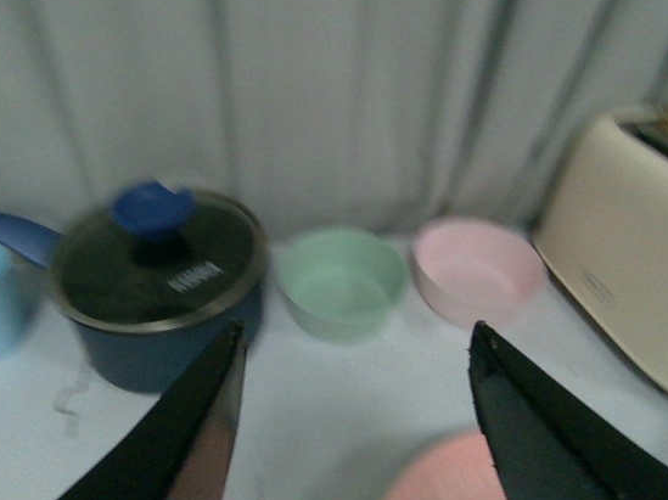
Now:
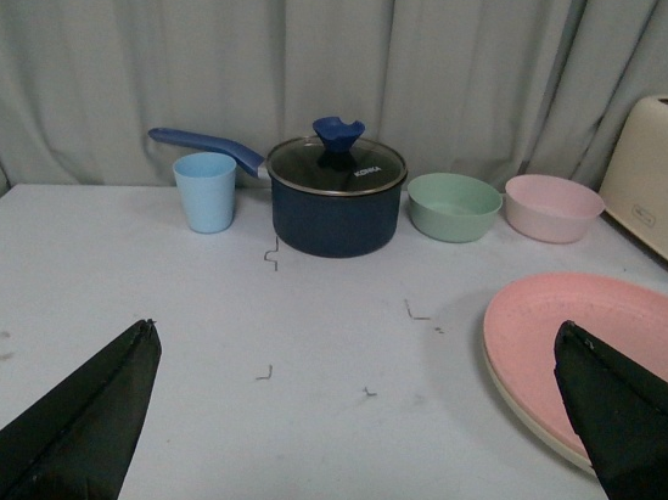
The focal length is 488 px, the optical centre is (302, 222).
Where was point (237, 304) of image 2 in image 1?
out of view
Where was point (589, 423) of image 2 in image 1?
on the gripper
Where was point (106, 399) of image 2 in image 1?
on the gripper
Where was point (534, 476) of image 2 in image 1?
out of view
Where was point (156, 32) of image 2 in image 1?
out of view
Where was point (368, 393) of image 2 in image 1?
out of view
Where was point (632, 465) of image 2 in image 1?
on the gripper
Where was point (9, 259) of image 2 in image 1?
out of view
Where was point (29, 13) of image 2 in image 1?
out of view
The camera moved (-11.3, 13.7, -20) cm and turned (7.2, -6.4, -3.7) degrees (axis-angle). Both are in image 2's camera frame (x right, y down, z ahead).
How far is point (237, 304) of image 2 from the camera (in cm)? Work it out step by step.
Match in image 1: out of view, so can't triangulate
Depth ≈ 50.3 cm
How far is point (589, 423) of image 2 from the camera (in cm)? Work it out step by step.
Match in image 1: it moves with the camera, so can't triangulate
Depth ≈ 8.9 cm
